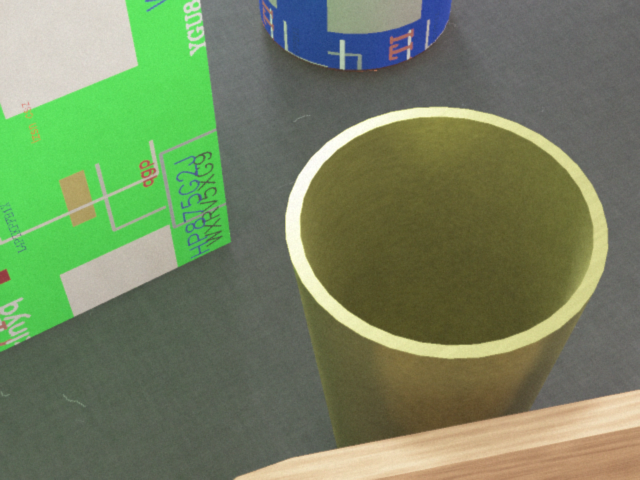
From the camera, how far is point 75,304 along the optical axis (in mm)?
335

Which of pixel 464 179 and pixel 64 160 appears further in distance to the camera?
pixel 64 160

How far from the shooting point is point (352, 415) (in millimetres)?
261

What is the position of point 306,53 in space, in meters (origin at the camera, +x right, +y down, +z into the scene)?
(-0.005, -0.069, 0.400)

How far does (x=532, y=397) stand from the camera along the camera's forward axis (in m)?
0.26

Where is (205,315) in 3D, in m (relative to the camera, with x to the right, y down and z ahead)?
(-0.036, 0.024, 0.339)

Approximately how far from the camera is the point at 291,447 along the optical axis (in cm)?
31.1

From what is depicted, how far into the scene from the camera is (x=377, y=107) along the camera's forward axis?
394 mm

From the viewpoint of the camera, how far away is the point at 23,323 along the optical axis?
328 millimetres

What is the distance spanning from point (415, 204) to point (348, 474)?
8.6 cm

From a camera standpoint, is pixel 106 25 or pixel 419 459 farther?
pixel 106 25

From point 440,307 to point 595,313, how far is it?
61 mm

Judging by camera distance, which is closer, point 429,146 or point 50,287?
point 429,146

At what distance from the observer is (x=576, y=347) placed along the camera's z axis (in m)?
0.33

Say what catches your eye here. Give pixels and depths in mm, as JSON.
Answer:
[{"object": "cup", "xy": [440, 268], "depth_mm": 294}]

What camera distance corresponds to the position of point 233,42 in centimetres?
41.7

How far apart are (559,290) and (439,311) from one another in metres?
0.06

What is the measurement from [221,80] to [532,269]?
0.569 ft
